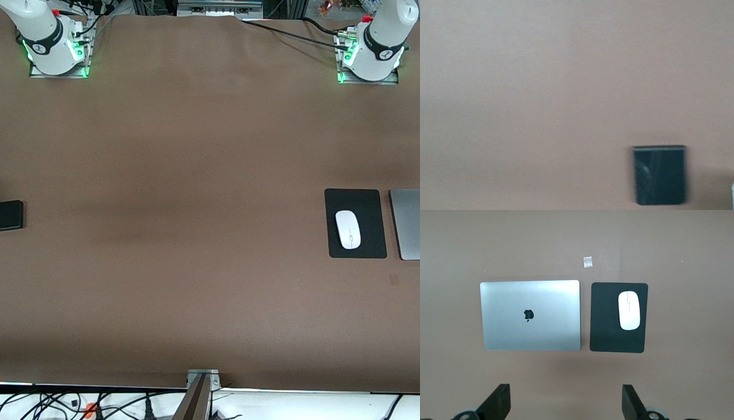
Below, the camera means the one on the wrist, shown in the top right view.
width check, the small black phone at pixel (660, 174) vs 30 millimeters: is it wider
Return a boolean.
True

Camera distance of the small black phone at pixel (660, 174)? Give it in millimeters. Number only.
511

